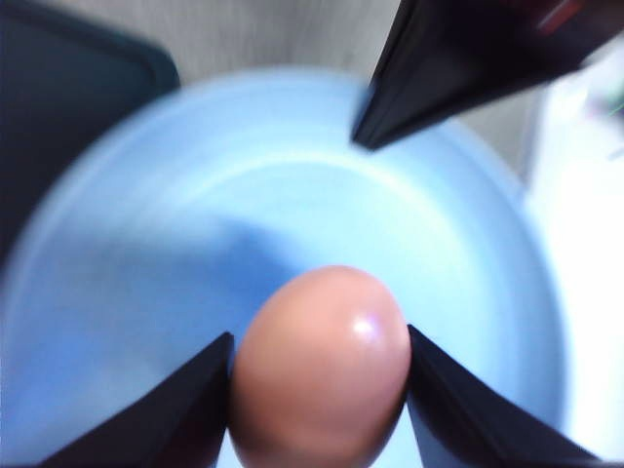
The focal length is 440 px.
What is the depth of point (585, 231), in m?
0.273
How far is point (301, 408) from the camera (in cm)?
9.1
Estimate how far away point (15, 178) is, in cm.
22.3
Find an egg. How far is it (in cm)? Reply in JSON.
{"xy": [322, 366], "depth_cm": 9.2}
